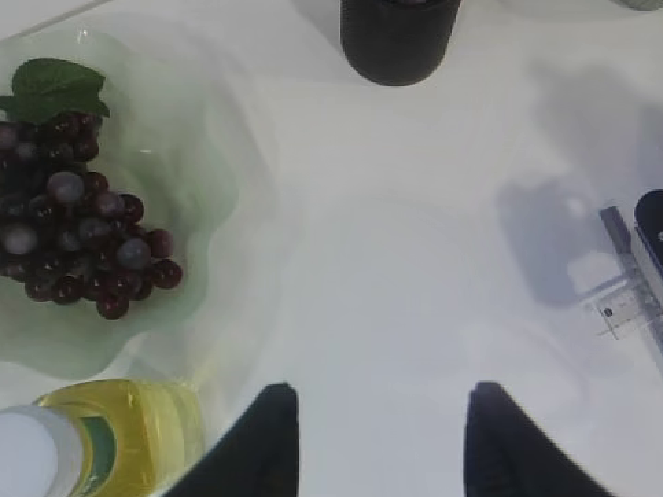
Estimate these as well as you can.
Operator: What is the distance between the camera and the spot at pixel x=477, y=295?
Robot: approx. 0.46 m
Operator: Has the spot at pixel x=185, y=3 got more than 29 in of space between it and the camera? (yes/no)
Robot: no
